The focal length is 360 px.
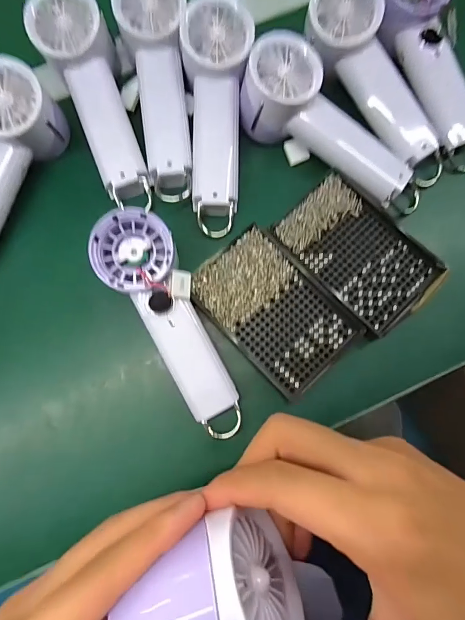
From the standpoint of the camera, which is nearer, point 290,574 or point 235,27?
point 290,574

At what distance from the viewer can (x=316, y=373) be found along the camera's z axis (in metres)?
0.315

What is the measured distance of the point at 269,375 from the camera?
31.5cm

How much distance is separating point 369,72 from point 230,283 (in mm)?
232

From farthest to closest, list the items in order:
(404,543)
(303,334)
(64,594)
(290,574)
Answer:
1. (303,334)
2. (290,574)
3. (64,594)
4. (404,543)

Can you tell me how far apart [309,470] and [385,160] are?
288 mm

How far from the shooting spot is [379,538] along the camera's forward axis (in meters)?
0.122

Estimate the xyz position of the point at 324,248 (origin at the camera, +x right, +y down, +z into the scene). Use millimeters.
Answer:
(83, -56, 331)

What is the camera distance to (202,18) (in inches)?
12.33

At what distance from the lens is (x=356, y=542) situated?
0.125 metres

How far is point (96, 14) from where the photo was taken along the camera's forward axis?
31.0 centimetres

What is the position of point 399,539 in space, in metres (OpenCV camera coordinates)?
(0.055, 0.076, 0.120)

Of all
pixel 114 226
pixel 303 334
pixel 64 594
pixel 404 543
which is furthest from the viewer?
pixel 303 334

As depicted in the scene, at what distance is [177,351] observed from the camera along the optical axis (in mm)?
299

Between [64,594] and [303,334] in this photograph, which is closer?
[64,594]

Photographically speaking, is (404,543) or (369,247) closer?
(404,543)

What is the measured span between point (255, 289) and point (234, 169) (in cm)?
11.4

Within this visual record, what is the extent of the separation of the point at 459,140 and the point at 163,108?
277mm

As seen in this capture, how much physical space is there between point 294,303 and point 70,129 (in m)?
0.274

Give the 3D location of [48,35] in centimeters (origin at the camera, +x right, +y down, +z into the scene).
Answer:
(-15.7, -23.5, 31.3)

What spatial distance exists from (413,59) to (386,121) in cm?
6.8

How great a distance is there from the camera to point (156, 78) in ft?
1.099

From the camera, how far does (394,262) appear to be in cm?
32.8
